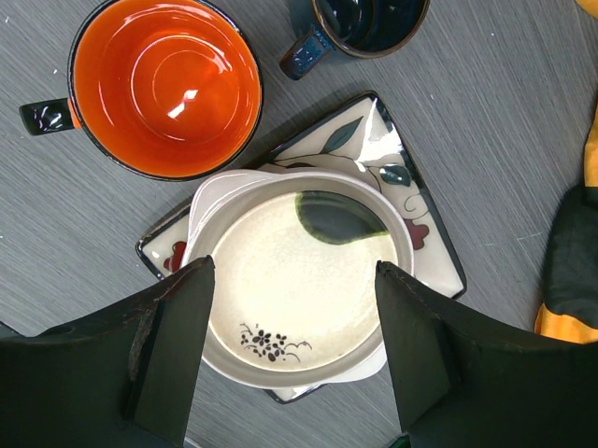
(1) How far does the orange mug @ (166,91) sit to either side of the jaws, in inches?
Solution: Left by 3.4 in.
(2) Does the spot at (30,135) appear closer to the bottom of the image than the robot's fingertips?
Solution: No.
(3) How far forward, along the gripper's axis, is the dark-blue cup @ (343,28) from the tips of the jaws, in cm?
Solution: 18.1 cm.
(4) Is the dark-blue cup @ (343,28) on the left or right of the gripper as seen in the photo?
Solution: Right.
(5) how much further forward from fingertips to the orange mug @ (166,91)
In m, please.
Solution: 0.139 m.
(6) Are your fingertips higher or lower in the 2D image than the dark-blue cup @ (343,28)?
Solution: Lower.
